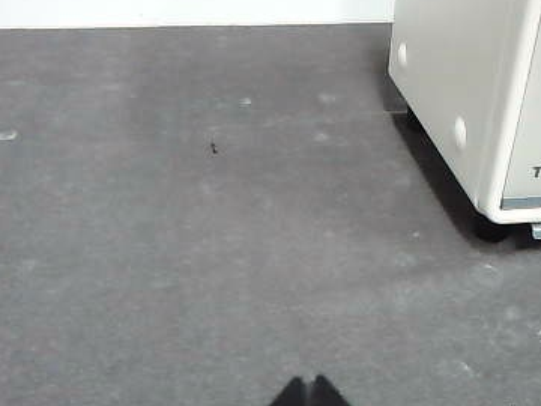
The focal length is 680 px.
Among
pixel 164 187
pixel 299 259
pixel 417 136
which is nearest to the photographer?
pixel 299 259

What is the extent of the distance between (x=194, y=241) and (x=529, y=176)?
0.592ft

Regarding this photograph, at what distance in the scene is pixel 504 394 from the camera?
28.0 centimetres

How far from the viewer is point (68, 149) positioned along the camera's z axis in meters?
0.477

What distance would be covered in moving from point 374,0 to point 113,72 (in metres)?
0.287

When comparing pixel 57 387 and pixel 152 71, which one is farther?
pixel 152 71

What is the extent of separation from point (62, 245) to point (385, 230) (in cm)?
17.9

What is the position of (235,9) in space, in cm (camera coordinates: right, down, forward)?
(-3.5, -19.7, 70.9)

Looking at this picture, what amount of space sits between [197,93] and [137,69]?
79 mm

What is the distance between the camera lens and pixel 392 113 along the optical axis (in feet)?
1.744

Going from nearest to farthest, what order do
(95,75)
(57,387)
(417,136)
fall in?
(57,387), (417,136), (95,75)

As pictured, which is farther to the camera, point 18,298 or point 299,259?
point 299,259

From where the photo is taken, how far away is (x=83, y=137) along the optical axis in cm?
49.3

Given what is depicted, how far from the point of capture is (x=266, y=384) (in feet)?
0.943

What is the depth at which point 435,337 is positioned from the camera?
311mm

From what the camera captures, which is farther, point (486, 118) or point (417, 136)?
point (417, 136)

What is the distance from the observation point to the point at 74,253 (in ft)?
1.219

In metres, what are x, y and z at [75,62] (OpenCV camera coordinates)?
(-0.172, -0.124, 0.625)

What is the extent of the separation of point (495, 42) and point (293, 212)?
0.493 ft

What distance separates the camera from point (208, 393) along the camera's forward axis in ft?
0.931

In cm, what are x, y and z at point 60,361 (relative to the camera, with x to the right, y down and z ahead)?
(-9.1, 6.9, 30.1)

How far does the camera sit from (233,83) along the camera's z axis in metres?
0.584

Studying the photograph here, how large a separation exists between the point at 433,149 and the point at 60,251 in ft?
0.845
